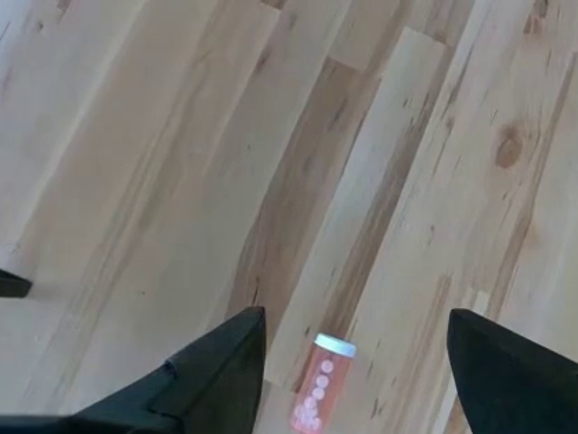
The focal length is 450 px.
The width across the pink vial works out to 1 inch.
